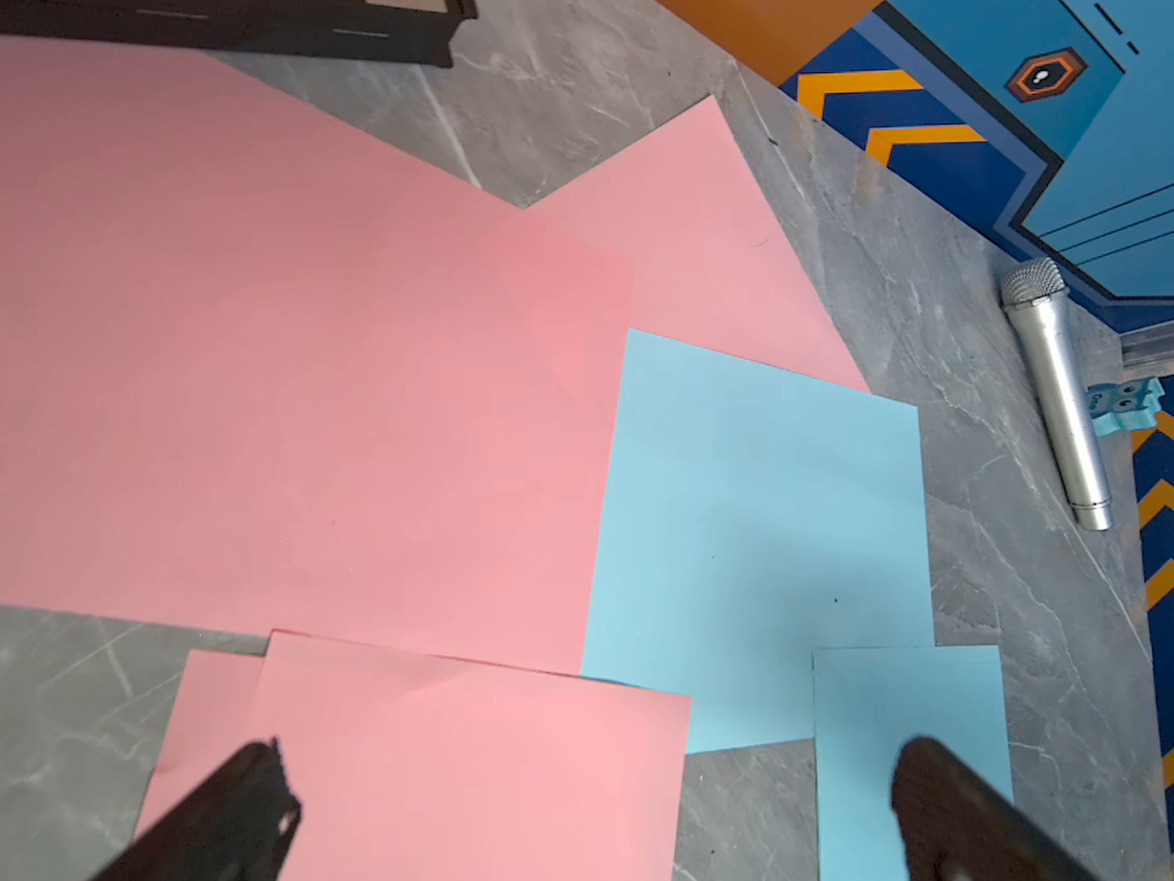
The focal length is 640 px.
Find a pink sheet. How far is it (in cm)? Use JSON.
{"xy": [156, 369], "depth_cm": 24.0}
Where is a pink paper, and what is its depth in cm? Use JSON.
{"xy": [485, 785], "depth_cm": 27.7}
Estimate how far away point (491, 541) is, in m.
0.297
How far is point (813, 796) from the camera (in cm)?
37.3
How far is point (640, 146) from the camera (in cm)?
38.6
